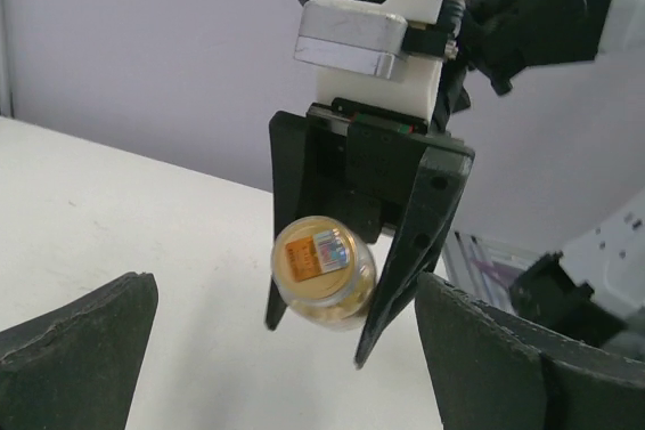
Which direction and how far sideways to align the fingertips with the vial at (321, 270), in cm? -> The lateral offset of the vial at (321, 270) from the gripper fingertips is 1.7 centimetres to the right.
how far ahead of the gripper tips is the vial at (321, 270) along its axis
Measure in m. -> Looking down the gripper's axis, the fingertips are behind the vial at (321, 270) by 0.030 metres.
